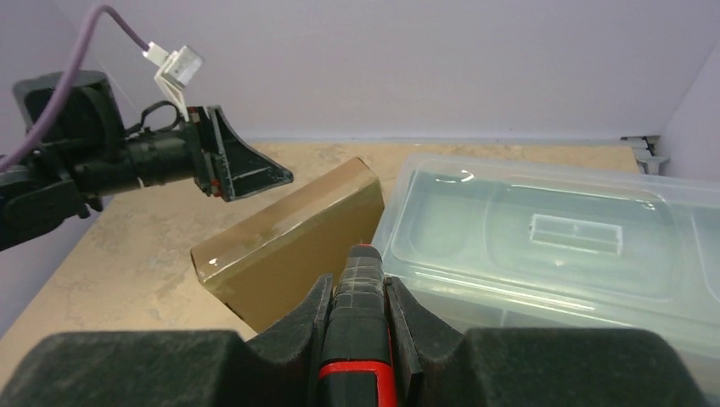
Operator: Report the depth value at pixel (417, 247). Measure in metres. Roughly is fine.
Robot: ~0.38m.
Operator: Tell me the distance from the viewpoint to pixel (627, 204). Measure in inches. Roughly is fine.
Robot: ~15in.
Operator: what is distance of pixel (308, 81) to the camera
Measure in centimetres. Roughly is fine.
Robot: ~78cm.
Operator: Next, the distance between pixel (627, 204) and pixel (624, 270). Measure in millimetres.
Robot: ~77mm.
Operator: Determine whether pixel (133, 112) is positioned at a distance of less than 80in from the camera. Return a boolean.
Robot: True
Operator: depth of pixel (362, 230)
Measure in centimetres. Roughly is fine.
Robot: ~55cm.
